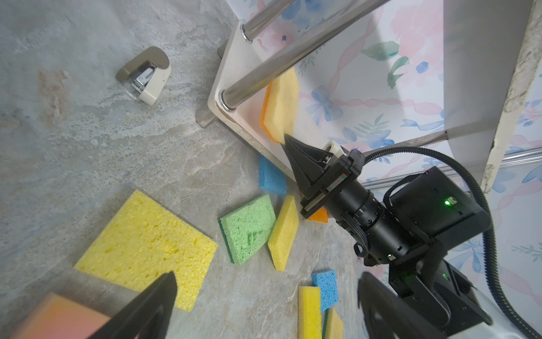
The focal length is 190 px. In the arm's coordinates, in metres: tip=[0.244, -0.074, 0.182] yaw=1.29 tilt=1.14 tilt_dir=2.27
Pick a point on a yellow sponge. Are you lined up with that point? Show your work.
Yellow sponge: at (147, 244)
Spot straight below the gripper: (140, 272)
Offset right in the image ≈ 0.002 m
Offset up in the image ≈ 0.023 m
Image right, in the arm's axes = (cos(yaw), sin(yaw)) = (cos(1.29), sin(1.29)) = (0.277, 0.961)
Image up, in the arm's axes = (-sin(yaw), cos(yaw)) = (-0.961, 0.277)
Move = offset right · image right + offset up · image up = 0.002 · (0.277, 0.961) + 0.023 · (-0.961, 0.277) = (-0.022, 0.008) m
Goal = tip + move = (0.244, -0.074) + (-0.022, 0.008) = (0.222, -0.066) m
Length of the move = √((-0.022)² + 0.008²) = 0.023 m
Lined up (within 0.02 m)? 0.023 ≥ 0.02, so no
